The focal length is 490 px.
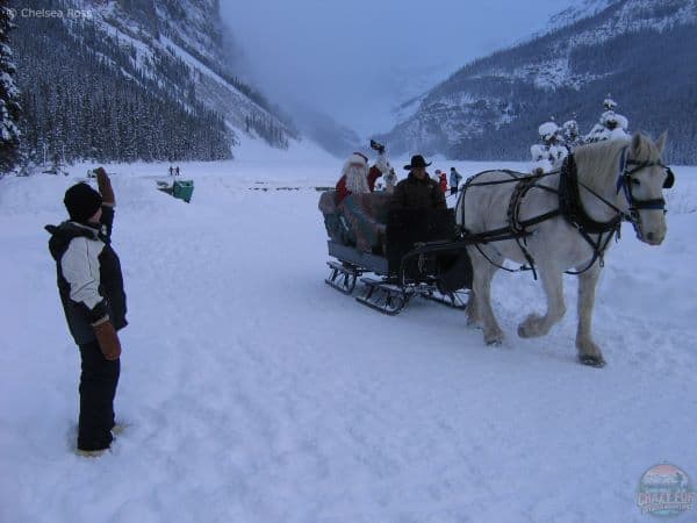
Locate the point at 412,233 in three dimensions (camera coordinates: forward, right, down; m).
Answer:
(6.65, 0.87, -0.38)

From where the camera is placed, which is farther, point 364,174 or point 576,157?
point 364,174

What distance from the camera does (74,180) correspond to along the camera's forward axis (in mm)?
24109

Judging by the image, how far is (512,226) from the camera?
497 cm

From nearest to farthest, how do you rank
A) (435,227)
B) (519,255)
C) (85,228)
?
(85,228) → (519,255) → (435,227)

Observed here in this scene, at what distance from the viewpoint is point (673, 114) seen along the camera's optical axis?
79562mm

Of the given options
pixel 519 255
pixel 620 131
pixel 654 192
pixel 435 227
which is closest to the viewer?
pixel 654 192

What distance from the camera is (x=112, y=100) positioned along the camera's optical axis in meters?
77.2

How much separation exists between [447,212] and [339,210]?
1.85 m

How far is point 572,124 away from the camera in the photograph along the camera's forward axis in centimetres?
2480

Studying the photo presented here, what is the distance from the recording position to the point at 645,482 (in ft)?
9.43

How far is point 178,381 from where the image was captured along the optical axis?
4.55 metres

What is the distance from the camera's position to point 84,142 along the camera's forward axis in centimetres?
6744

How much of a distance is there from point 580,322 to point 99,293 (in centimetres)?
420

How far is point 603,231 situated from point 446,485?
2714mm

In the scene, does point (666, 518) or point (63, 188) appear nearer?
point (666, 518)

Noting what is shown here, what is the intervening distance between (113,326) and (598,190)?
13.4ft

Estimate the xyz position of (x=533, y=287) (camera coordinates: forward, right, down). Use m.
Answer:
(7.68, 2.89, 0.41)

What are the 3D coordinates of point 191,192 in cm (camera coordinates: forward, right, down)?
(2264, -723, -318)

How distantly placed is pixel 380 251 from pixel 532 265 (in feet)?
8.34

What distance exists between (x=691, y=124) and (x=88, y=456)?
274 feet

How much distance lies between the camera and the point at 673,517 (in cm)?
257

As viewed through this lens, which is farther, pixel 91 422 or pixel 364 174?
pixel 364 174
